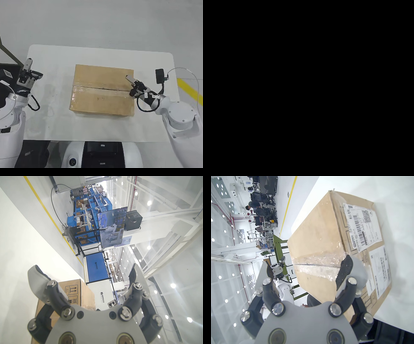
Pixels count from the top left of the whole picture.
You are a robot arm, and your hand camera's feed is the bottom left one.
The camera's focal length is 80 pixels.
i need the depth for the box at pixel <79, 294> 26.0 cm.
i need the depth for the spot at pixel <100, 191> 454.6 cm.
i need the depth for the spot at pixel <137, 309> 6.3 cm.
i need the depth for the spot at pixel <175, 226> 306.9 cm.
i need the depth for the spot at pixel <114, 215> 203.0 cm.
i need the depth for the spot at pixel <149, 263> 464.2 cm.
